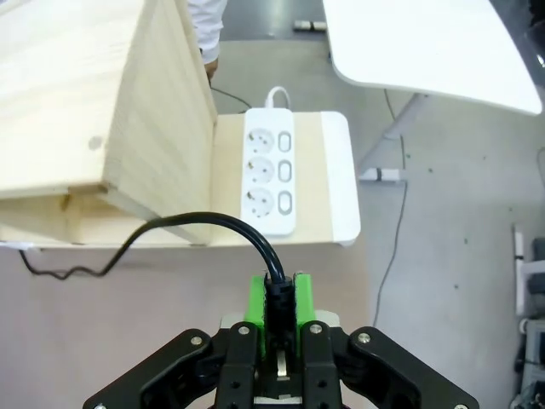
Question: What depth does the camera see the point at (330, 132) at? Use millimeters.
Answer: 452 mm.

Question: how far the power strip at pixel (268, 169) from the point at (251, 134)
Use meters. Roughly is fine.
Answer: Best guess: 0.06 m.

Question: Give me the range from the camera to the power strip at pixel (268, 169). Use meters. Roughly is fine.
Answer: I'd estimate 0.40 m.

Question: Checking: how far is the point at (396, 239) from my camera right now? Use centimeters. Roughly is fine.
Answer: I'd estimate 137 cm.

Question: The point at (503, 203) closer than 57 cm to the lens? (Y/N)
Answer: N

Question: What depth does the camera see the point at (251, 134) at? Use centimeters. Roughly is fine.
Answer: The camera is 41 cm from the point at (251, 134).

